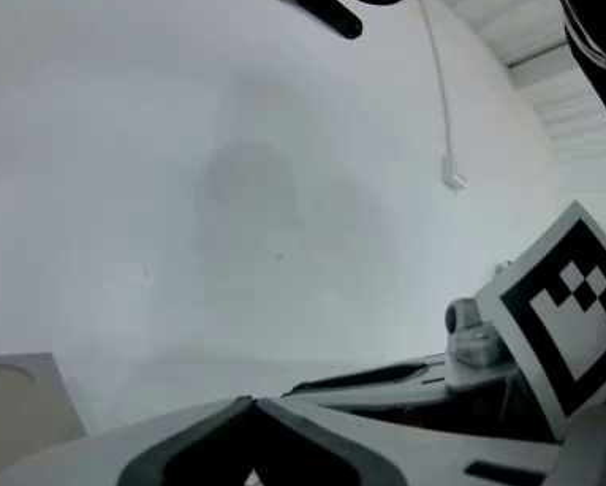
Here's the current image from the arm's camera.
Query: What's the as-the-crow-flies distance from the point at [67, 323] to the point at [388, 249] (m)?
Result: 0.730 metres.
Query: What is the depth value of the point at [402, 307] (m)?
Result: 0.634 metres.
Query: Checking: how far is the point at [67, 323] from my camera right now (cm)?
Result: 28.2 centimetres.
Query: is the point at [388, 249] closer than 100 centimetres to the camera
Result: Yes.
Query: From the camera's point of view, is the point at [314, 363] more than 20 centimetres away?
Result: Yes.
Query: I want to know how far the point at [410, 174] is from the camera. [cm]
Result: 67.2 centimetres.
